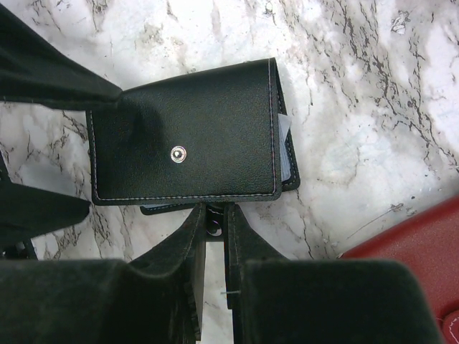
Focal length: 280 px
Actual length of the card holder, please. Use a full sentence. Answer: Physically, the card holder is about 10.4 cm in length.
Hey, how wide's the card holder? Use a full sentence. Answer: The card holder measures 6.8 cm across.
